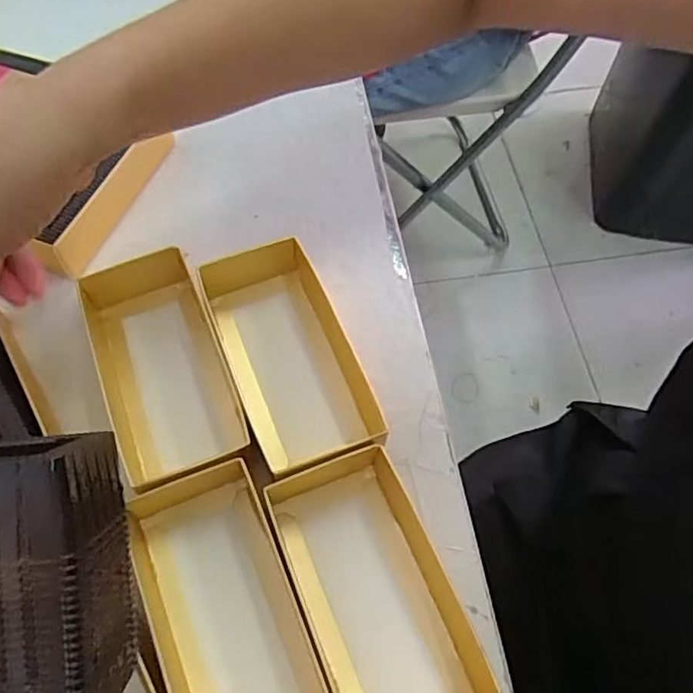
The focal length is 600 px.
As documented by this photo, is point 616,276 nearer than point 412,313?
No

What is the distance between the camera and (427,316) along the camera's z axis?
113.8cm

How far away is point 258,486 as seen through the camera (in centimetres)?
25.4

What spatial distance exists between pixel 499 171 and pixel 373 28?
1068 mm

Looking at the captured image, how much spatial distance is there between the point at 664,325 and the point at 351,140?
95.5 cm

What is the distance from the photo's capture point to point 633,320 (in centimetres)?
115.5

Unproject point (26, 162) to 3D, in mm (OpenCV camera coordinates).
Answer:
(-123, -70, 222)

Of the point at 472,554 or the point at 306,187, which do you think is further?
the point at 306,187

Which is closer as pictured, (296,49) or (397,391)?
(296,49)

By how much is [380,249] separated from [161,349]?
0.442 ft

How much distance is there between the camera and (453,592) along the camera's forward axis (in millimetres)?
270

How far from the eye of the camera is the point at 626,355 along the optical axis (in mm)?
1124

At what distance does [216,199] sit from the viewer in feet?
1.152

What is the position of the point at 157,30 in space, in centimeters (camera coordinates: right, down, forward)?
(-7.5, -12.4, 23.4)

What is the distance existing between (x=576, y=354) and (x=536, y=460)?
0.694 meters

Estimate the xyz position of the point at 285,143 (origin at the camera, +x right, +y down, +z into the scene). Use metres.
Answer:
(-0.039, -0.127, 0.380)

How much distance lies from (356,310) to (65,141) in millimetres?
163

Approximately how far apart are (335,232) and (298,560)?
0.182 metres

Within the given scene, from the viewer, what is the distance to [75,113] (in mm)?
223

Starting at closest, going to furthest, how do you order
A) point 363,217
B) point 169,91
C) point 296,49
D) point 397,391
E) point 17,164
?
point 17,164
point 169,91
point 296,49
point 397,391
point 363,217

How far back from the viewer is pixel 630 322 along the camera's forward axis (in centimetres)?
115.2

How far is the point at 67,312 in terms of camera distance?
319 mm

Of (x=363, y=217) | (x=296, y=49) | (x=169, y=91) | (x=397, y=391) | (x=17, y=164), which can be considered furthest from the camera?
(x=363, y=217)
